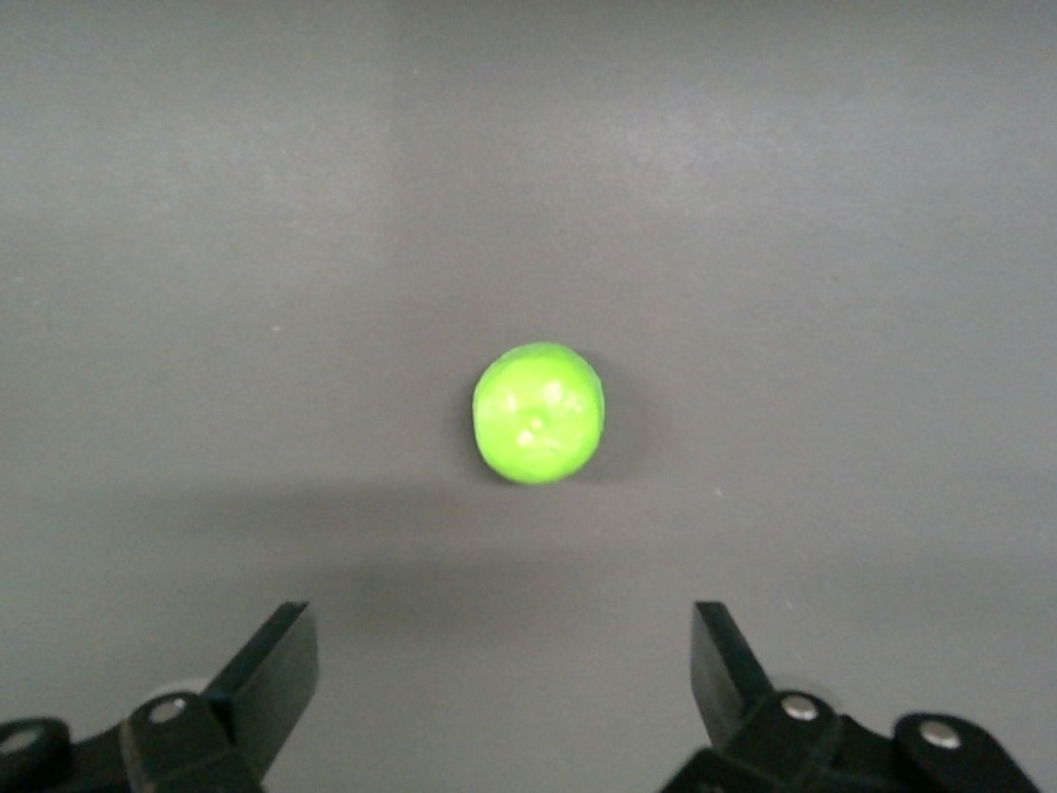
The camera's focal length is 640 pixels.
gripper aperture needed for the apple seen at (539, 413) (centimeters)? That'd be about 7.3 cm.
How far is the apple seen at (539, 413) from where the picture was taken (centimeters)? That's 33.1 cm.
